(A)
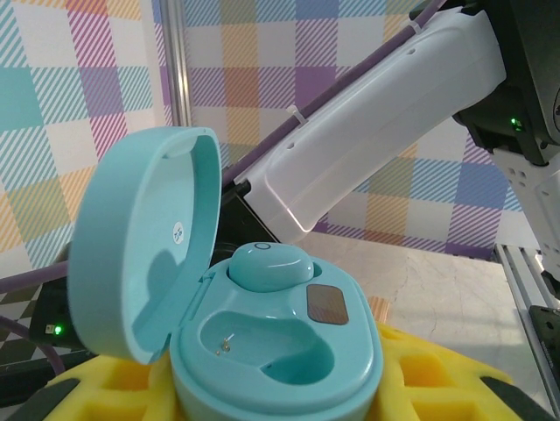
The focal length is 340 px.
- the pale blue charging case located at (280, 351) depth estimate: 6.6 centimetres
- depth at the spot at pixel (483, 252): 71.4 centimetres
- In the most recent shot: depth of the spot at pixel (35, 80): 54.2 centimetres
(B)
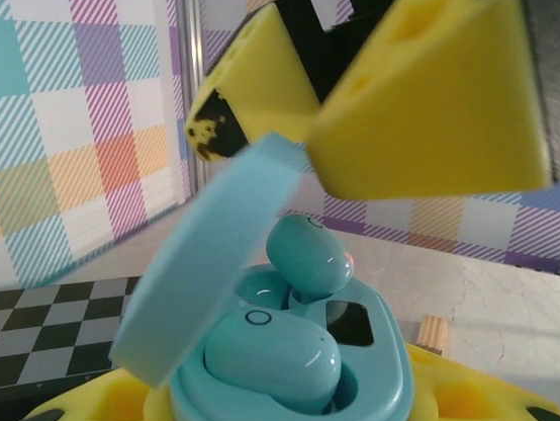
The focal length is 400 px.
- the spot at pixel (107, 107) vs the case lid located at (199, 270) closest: The case lid located at (199, 270)
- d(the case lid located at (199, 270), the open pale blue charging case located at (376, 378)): 3.1 centimetres
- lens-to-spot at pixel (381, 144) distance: 6.5 centimetres
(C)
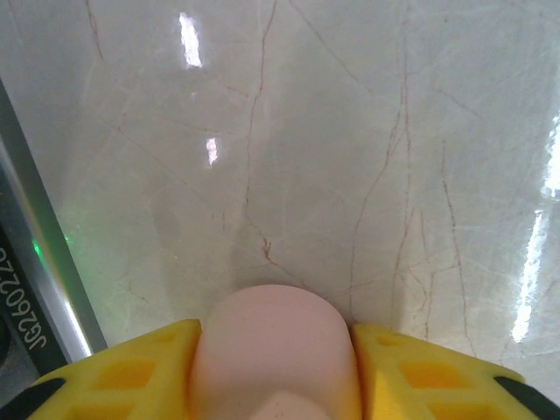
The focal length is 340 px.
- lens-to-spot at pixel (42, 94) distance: 7.6 centimetres
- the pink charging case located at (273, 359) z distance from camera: 6.6 centimetres
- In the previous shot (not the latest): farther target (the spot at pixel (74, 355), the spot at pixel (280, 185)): The spot at pixel (74, 355)
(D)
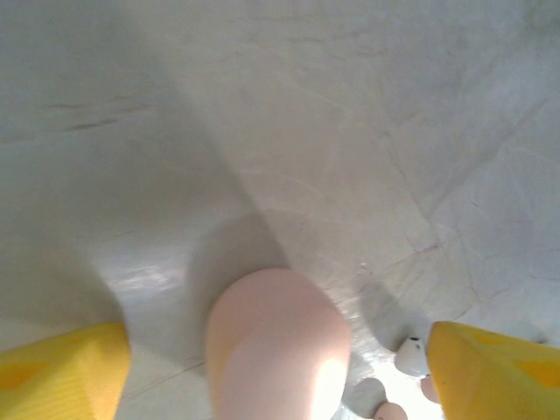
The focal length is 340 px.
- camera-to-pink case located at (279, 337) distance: 8.2 centimetres
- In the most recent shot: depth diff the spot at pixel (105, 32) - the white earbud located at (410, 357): -7.9 centimetres
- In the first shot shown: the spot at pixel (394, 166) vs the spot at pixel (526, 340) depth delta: 27.3 centimetres
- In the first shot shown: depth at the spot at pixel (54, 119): 57.9 centimetres
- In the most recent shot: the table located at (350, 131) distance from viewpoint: 10.0 centimetres
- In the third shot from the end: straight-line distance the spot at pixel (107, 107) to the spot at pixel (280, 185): 69.0 centimetres
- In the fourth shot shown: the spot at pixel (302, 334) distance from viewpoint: 8.3 centimetres
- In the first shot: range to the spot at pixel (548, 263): 35.2 centimetres
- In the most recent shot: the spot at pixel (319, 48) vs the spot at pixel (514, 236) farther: The spot at pixel (514, 236)
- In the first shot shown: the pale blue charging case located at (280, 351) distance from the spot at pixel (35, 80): 65.5 centimetres
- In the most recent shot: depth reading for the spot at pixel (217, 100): 8.2 centimetres
